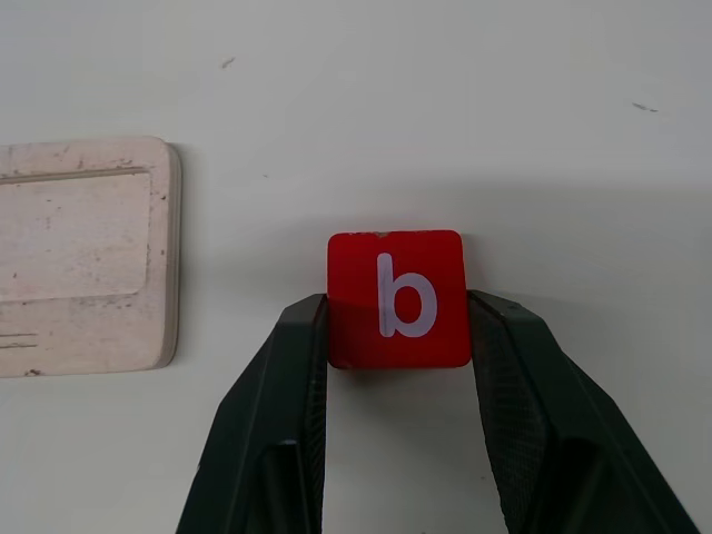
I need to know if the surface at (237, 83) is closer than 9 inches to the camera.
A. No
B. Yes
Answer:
B.
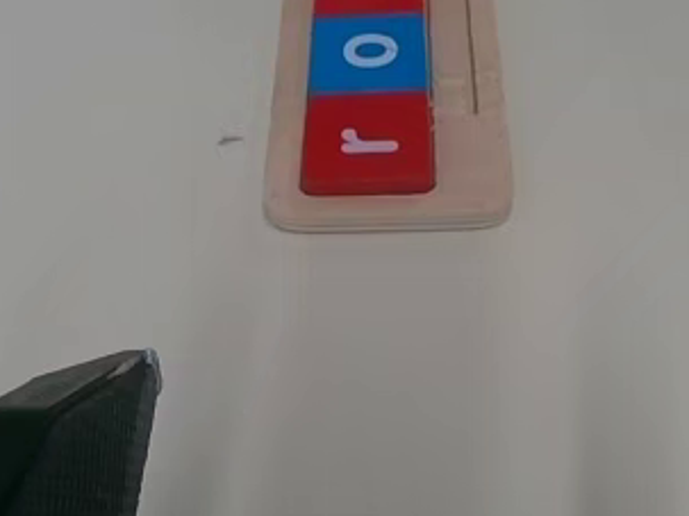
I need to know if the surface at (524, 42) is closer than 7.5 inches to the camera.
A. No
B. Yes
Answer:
A.
